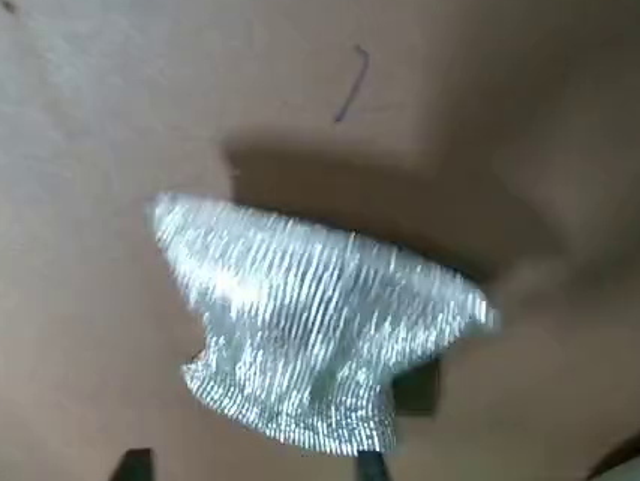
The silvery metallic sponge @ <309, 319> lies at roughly 15.2 centimeters from the camera.
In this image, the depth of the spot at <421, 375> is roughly 20.6 centimeters.
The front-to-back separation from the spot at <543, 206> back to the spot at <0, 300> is 8.5 centimeters.
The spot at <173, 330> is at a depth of 22.0 centimeters.
